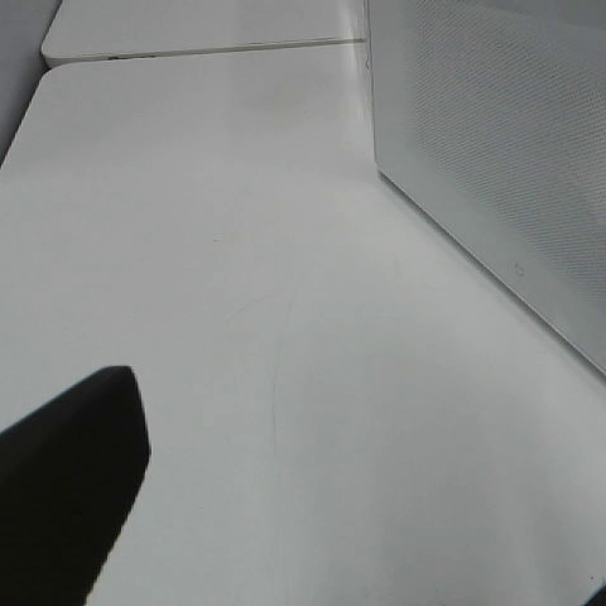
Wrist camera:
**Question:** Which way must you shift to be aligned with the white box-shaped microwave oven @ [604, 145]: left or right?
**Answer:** Right, judging by the image.

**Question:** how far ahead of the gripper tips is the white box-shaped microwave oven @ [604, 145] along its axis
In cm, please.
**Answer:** Something like 21.6 centimeters.

